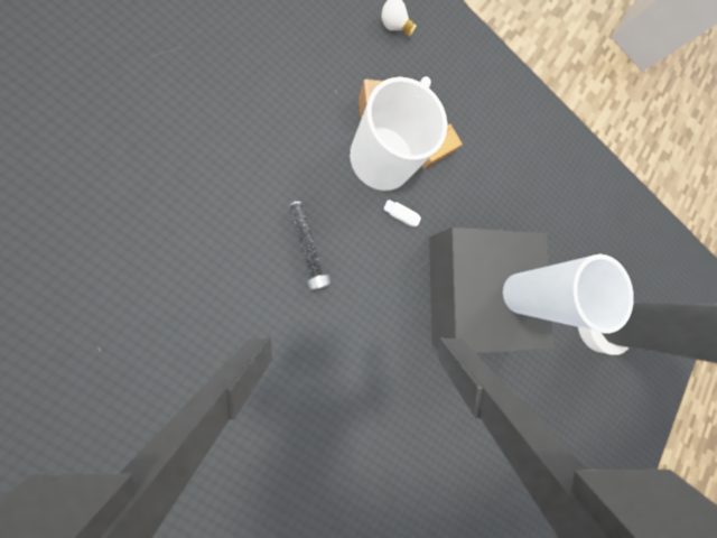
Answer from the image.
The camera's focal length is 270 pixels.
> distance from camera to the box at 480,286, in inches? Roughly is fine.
That's 12 inches.
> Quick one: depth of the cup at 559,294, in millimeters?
234 millimeters or so.
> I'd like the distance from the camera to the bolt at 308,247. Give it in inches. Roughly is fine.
12 inches or so.
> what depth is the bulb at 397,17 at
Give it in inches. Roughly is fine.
The bulb at 397,17 sits about 14 inches away.
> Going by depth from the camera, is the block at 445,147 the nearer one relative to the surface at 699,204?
yes
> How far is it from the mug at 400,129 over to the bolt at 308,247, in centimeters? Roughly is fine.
Approximately 19 centimeters.
